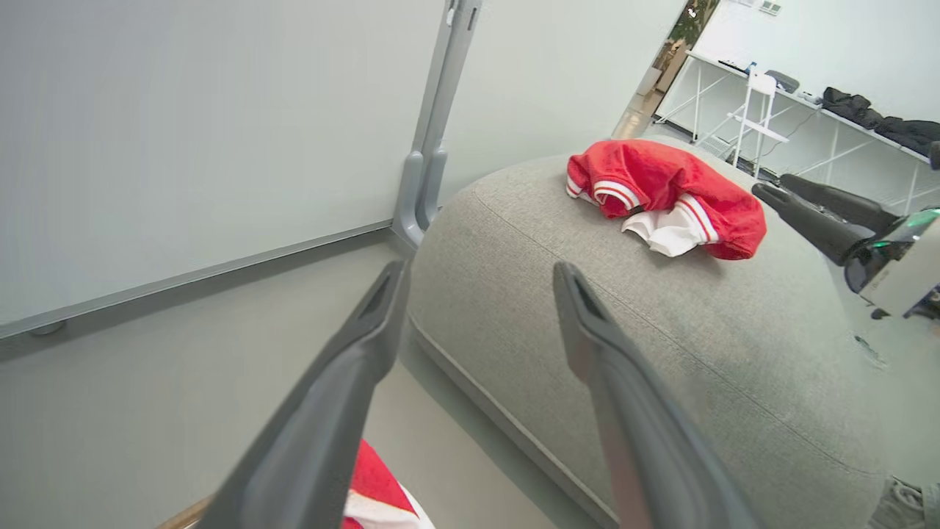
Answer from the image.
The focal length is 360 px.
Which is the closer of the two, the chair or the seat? The seat
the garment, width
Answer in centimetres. 11.7 centimeters
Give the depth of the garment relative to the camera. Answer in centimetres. 41.0 centimeters
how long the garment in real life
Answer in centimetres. 21.7 centimeters
